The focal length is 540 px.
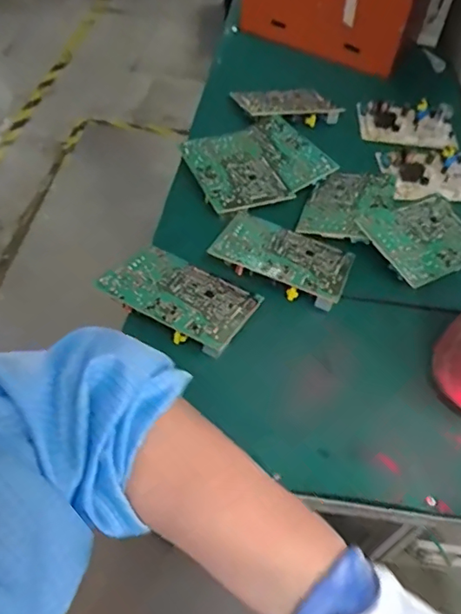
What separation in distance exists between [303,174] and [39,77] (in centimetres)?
214.5

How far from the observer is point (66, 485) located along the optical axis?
0.273 meters

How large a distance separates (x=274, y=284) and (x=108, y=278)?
164 millimetres

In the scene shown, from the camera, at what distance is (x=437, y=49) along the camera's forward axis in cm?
97.2

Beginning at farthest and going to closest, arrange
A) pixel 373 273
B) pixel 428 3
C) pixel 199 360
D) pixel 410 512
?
pixel 428 3 > pixel 373 273 > pixel 199 360 > pixel 410 512

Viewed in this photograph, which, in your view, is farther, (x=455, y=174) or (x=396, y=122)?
(x=396, y=122)

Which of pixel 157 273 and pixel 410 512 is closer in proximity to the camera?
pixel 410 512

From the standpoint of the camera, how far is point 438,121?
2.631ft

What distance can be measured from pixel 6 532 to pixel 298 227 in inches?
18.11

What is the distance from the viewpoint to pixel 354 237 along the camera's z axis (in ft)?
1.965

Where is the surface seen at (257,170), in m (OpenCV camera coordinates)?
(0.033, -0.162, 0.652)

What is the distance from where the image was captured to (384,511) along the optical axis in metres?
0.420

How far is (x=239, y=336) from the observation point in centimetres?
52.7

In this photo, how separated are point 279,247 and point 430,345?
18.3 centimetres

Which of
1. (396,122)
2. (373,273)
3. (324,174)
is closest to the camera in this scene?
(373,273)

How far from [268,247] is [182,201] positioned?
123 mm

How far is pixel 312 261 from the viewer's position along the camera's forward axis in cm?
56.7

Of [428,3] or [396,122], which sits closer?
[396,122]

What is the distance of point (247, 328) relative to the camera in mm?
532

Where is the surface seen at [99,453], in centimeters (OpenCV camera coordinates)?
(-6.8, 7.7, 27.6)

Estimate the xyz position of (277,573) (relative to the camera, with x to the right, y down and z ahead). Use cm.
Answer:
(2.5, 13.9, 27.2)

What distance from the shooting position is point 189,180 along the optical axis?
2.100 feet

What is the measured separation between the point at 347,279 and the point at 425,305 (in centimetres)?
8.3
